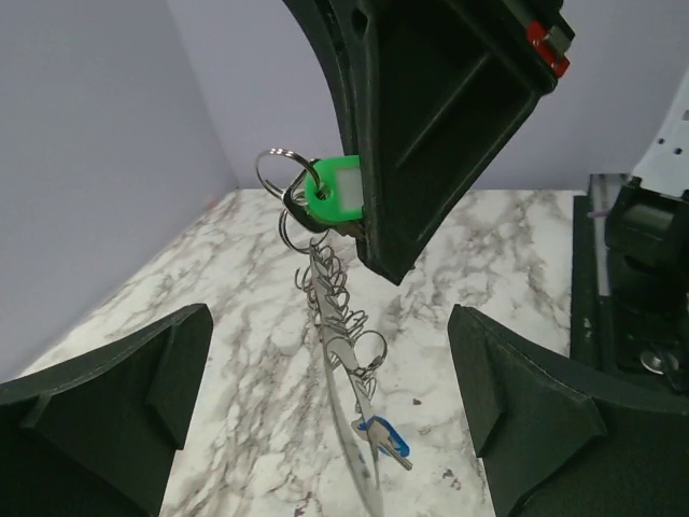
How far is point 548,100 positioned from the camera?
653 millimetres

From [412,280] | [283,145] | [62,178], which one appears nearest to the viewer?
[412,280]

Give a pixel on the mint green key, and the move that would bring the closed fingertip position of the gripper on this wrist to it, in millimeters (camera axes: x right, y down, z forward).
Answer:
(332, 192), offset (1, -43, -6)

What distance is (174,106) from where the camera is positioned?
83.1cm

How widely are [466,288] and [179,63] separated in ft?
2.320

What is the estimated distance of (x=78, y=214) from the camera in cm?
68.0

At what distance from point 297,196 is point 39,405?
9.7 cm

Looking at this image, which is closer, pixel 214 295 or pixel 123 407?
pixel 123 407

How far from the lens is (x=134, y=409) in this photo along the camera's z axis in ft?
0.325

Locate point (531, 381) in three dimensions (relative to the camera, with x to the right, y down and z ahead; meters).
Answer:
(0.039, 0.025, 0.088)

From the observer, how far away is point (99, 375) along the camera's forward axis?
0.085 meters

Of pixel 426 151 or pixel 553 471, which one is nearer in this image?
pixel 553 471

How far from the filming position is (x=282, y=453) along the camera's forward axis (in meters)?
0.419

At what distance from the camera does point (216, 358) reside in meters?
0.547

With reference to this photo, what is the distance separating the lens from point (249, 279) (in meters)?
0.677

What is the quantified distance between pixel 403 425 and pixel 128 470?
1.164 ft

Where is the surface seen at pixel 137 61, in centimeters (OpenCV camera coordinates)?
(-37.8, -36.1, 74.7)

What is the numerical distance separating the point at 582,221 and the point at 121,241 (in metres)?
0.768
